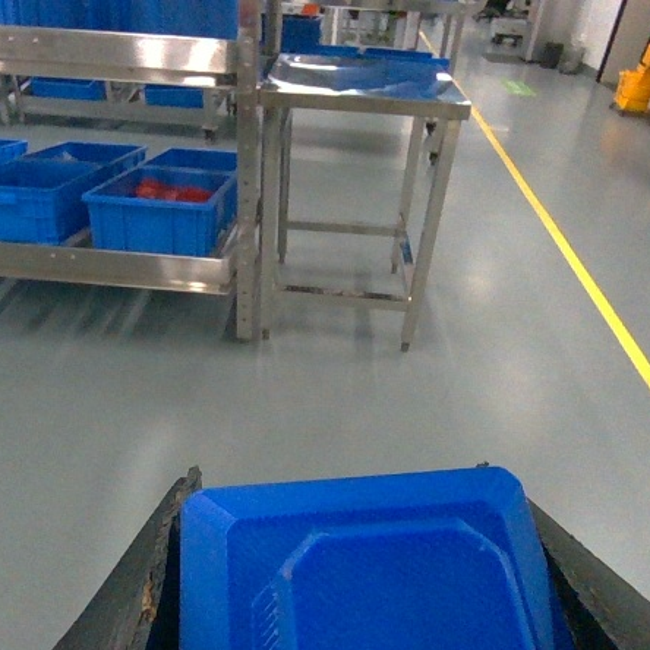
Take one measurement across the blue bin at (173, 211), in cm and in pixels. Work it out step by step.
Real size: about 39.5 cm
Edges: (87, 204), (227, 216)
Size in the image = sqrt((227 - 87)^2 + (216 - 204)^2) = 141 px
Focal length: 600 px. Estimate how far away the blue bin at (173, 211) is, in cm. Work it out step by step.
Distance = focal length * real size / size in the image = 600 * 39.5 / 141 = 168.1 cm
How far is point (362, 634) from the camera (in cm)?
6.3
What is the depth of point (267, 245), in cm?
178.1
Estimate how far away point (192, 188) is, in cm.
200.8
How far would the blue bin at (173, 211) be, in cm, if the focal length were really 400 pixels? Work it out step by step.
Distance = focal length * real size / size in the image = 400 * 39.5 / 141 = 112.1 cm
